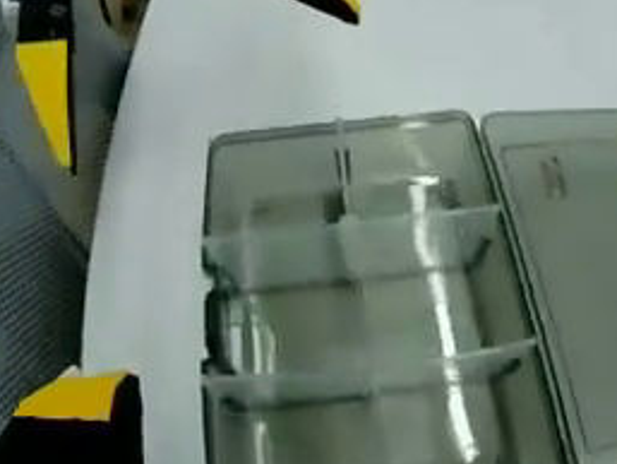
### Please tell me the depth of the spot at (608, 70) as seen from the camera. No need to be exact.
About 0.27 meters

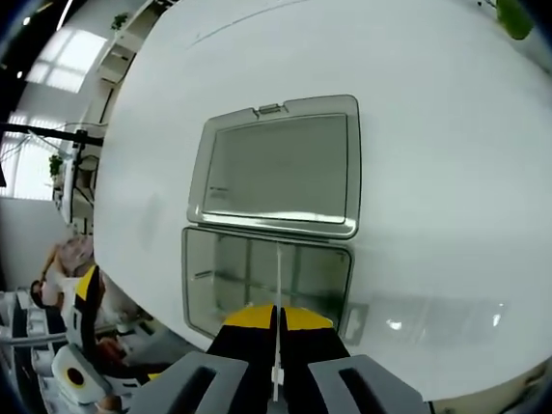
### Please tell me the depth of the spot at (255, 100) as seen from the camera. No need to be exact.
About 0.22 meters

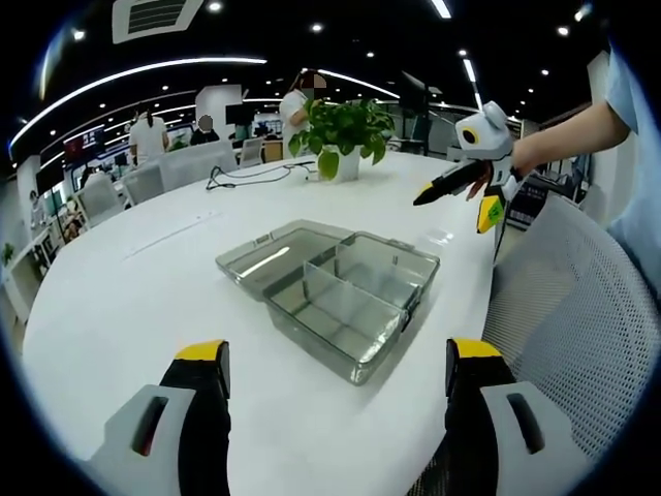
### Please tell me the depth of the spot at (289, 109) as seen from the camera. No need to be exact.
About 1.39 meters

